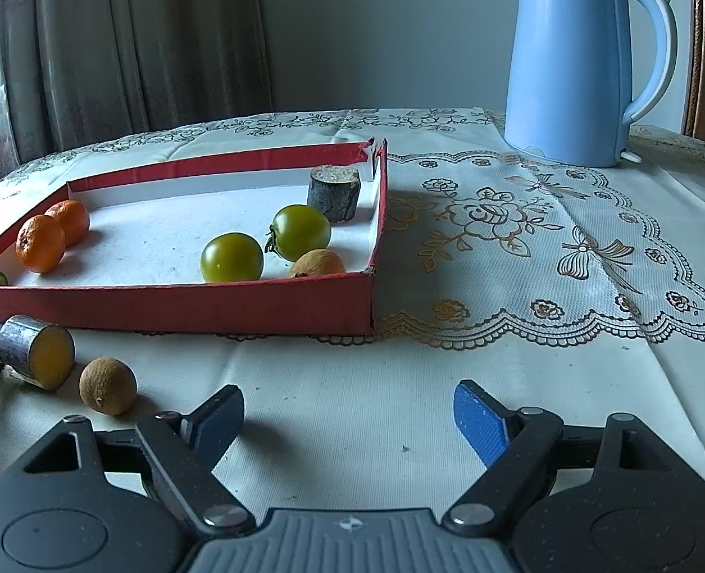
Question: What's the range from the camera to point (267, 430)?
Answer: I'd say 6.0 in.

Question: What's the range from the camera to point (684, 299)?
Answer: I'd say 7.8 in.

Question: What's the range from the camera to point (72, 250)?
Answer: I'd say 11.2 in.

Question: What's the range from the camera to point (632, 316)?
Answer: I'd say 7.3 in.

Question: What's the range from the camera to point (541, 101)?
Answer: I'd say 15.0 in.

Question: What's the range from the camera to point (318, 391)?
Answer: I'd say 6.7 in.

